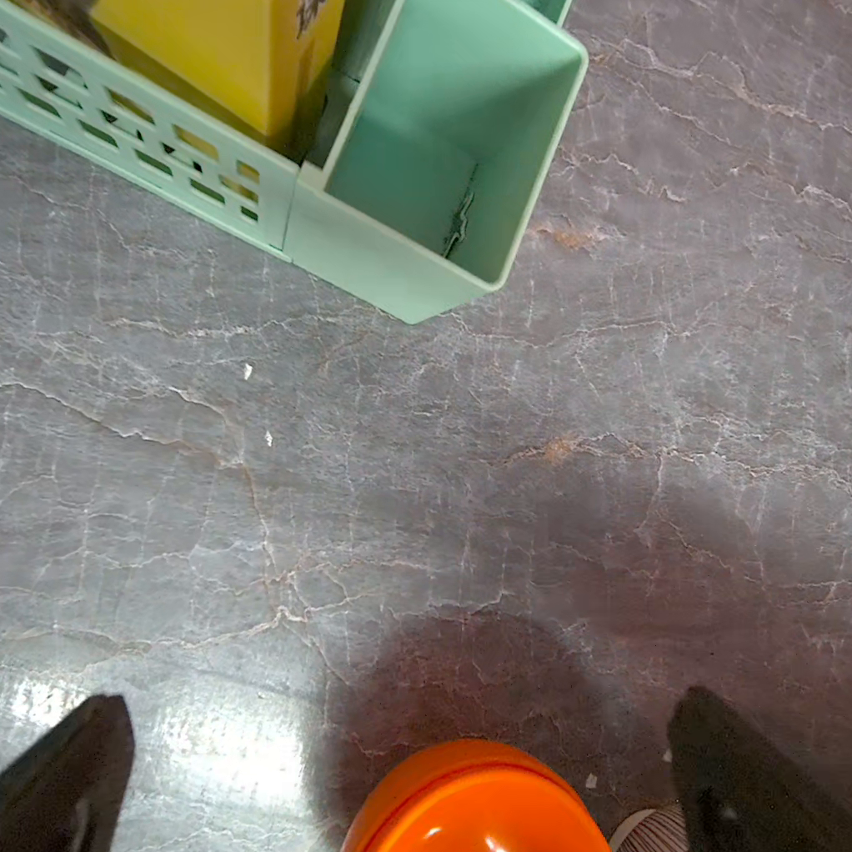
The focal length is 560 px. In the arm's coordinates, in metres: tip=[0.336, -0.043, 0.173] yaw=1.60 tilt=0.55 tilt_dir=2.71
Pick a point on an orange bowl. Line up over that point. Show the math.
Orange bowl: at (473, 829)
Going straight down, the gripper lands at: (304, 526)
Gap right in the image ~ 0.063 m
Gap up in the image ~ -0.109 m
Image right, in the arm's axes = (cos(yaw), sin(yaw)) = (cos(1.60), sin(1.60)) = (-0.029, 1.000)
Image up, in the arm's axes = (-sin(yaw), cos(yaw)) = (-1.000, -0.029)
Move = gap right * image right + gap up * image up = 0.063 * (-0.029, 1.000) + (-0.109) * (-1.000, -0.029) = (0.107, 0.066) m
New position = tip + move = (0.336, -0.043) + (0.107, 0.066) = (0.443, 0.023) m
Length of the move = sqrt(0.107**2 + 0.066**2) = 0.126 m
Already lined up (within 0.02 m)? 0.126 >= 0.02, so no
